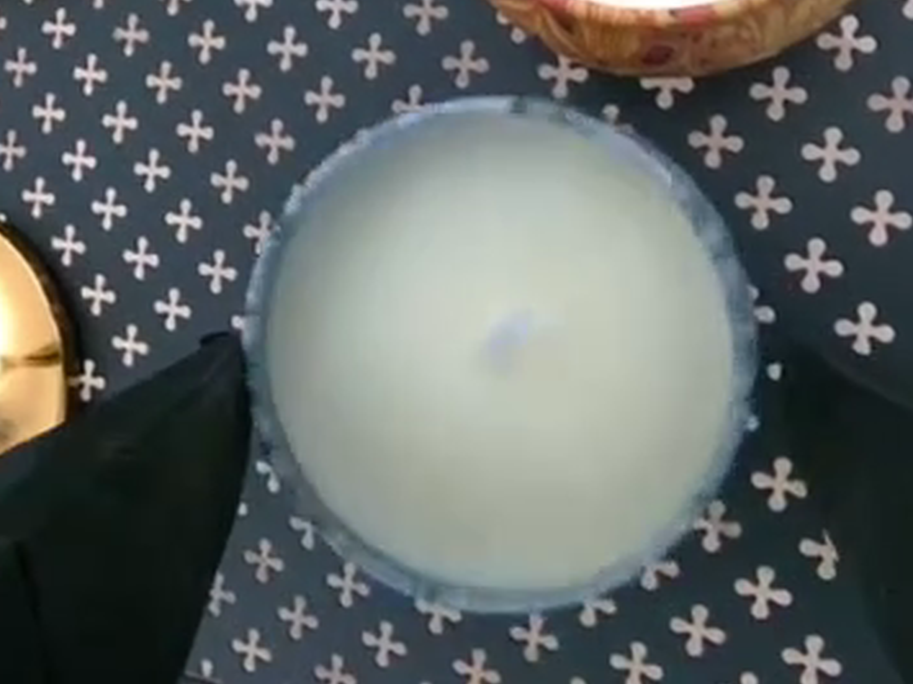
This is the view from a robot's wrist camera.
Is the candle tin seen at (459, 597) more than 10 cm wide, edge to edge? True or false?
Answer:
False.
